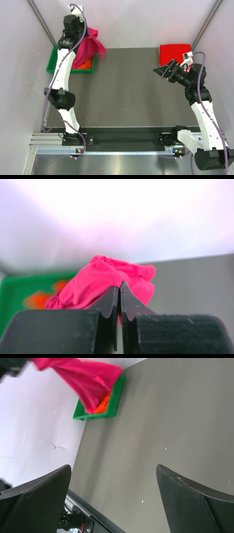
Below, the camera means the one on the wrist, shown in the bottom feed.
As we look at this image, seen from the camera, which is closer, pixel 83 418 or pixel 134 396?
pixel 134 396

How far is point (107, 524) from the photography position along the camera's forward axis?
21.66 inches

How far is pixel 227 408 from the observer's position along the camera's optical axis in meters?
0.35

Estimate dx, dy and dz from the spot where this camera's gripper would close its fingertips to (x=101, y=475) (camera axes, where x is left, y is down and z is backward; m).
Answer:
(0.065, 0.108, -0.502)

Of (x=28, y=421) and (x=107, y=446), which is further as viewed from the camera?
(x=28, y=421)

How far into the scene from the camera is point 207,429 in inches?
14.83

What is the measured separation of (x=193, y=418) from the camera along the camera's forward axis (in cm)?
41.1

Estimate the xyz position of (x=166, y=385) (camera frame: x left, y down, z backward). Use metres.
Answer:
(-0.179, -0.222, -0.513)

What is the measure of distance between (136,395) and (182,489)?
0.59 m

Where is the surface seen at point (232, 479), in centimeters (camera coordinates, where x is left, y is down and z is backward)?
(-25.5, 7.2, -31.2)

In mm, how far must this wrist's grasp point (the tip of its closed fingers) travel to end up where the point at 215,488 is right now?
305

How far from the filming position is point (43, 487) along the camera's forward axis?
9.0cm

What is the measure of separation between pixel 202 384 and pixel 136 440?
0.894ft

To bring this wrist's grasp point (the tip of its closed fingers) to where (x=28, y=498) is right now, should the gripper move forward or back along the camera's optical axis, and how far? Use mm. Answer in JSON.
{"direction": "back", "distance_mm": 74}

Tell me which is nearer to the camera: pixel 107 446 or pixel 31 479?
pixel 107 446

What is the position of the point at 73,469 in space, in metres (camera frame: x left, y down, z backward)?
(0.268, 0.140, -0.869)

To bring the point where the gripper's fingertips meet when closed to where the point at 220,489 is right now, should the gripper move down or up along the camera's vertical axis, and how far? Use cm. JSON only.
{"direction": "down", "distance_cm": 7.8}

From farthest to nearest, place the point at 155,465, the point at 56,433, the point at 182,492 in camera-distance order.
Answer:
the point at 56,433, the point at 155,465, the point at 182,492

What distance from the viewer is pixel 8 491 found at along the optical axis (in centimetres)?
7.8

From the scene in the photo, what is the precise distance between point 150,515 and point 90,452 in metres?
0.46

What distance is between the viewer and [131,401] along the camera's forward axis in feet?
2.07

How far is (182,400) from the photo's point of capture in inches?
17.74

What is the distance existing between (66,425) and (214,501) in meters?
0.93

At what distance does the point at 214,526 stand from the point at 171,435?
41.2 centimetres

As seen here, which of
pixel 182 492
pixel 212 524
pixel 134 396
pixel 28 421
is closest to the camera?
pixel 212 524

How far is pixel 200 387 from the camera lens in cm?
42.0

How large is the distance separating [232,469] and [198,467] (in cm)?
7.1
